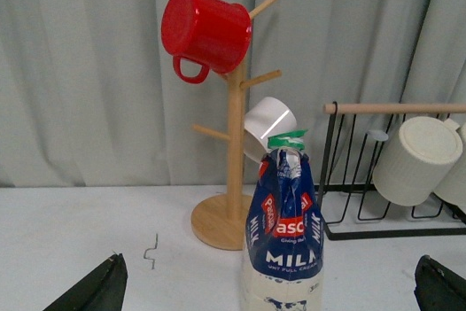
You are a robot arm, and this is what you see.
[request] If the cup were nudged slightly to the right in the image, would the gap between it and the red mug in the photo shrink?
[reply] no
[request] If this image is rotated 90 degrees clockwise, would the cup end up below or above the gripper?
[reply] below
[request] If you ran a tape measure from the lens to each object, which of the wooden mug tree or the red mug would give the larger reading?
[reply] the wooden mug tree
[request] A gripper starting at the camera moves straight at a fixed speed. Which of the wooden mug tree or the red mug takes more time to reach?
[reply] the wooden mug tree
